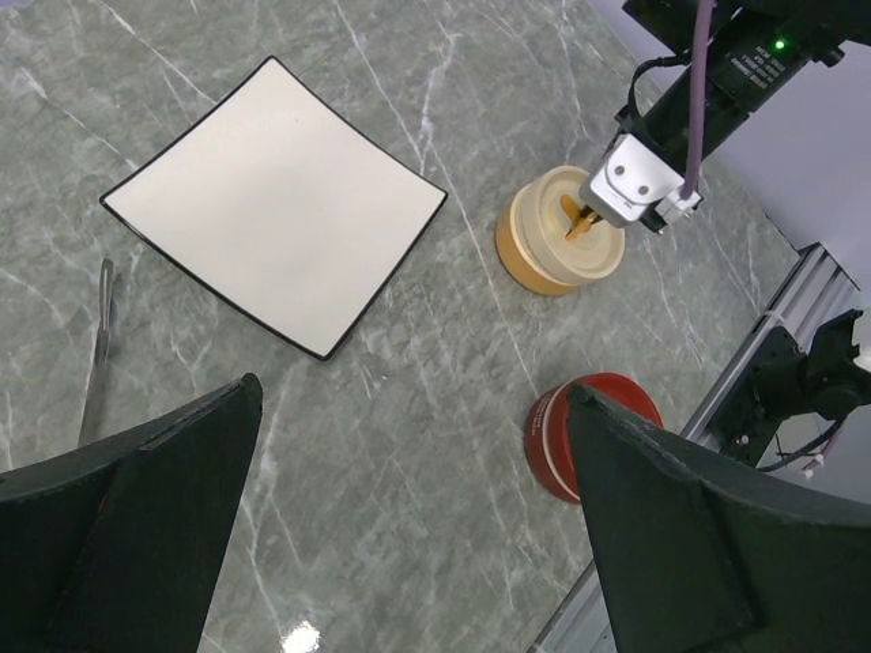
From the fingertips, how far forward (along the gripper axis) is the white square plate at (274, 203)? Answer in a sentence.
Looking down the gripper's axis, the fingertips are behind the white square plate at (274, 203) by 300 mm.
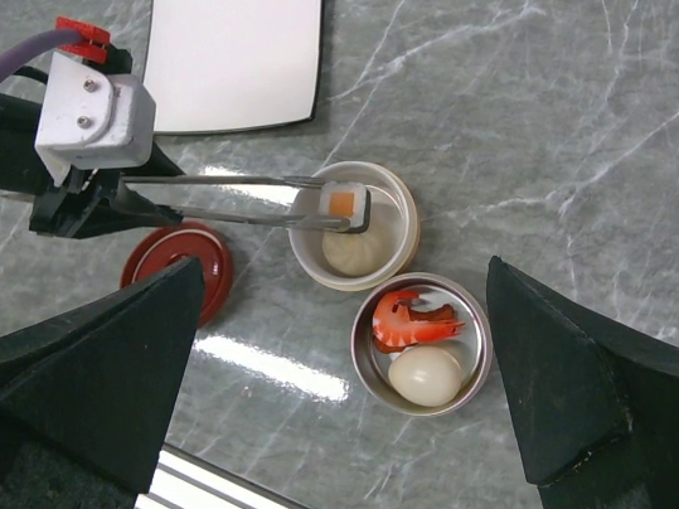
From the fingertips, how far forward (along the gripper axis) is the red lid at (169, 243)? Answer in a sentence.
Looking down the gripper's axis, the fingertips are behind the red lid at (169, 243) by 221 mm.
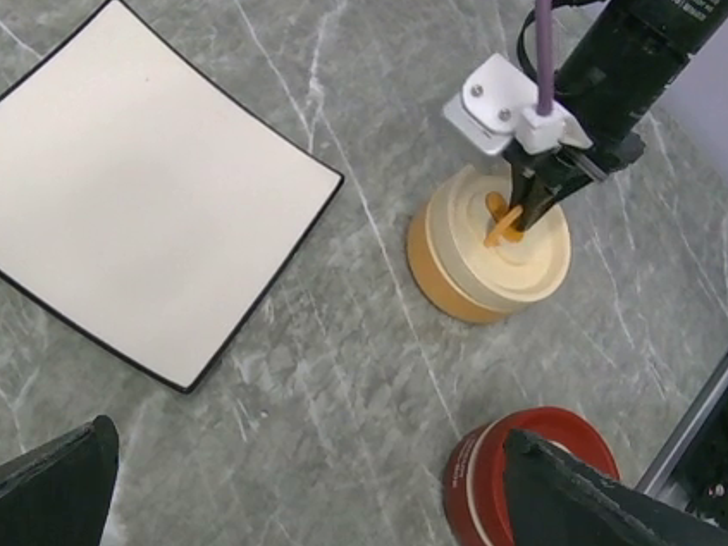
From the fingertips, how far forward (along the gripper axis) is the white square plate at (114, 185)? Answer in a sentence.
Looking down the gripper's axis, the fingertips are behind the white square plate at (114, 185) by 297 mm.
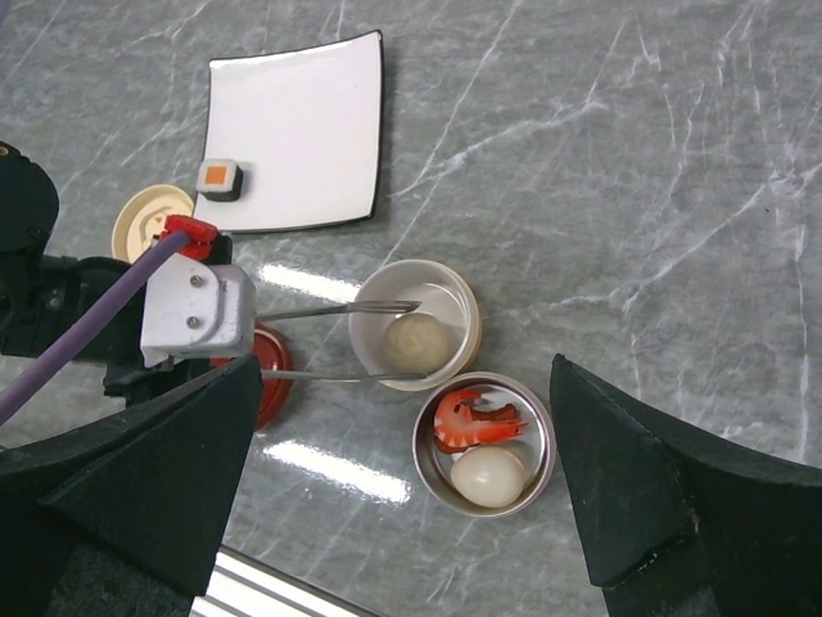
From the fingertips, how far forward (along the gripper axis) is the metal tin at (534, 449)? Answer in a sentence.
Looking down the gripper's axis, the fingertips are behind the metal tin at (534, 449) by 99 mm.
